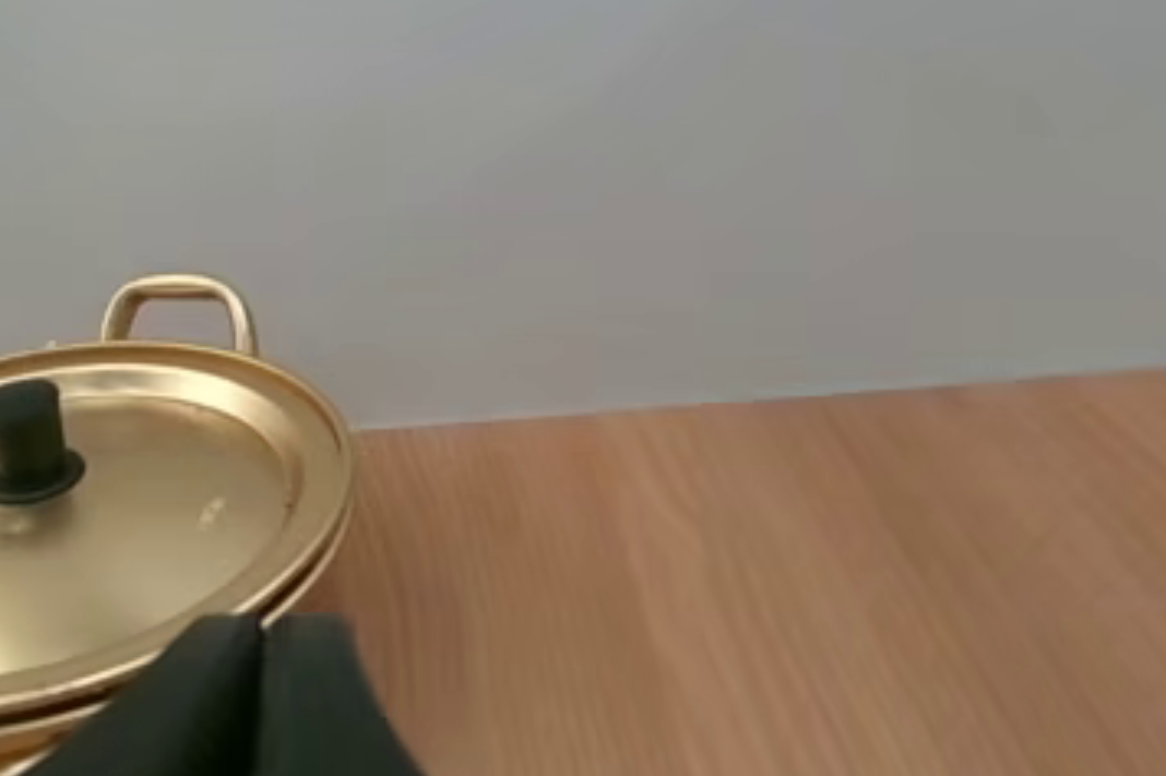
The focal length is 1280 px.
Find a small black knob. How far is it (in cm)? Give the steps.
Position in the image: (27, 440)
Endpoints: (20, 382), (35, 503)
Size in pixels = sqrt((35 - 20)**2 + (503 - 382)**2) = 122 px
True size ~ 3.1 cm
Distance = focal length * true size / size in pixels = 1280 * 3.1 / 122 = 32.5 cm
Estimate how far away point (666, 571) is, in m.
0.40
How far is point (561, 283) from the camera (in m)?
0.47
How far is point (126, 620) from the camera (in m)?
0.29
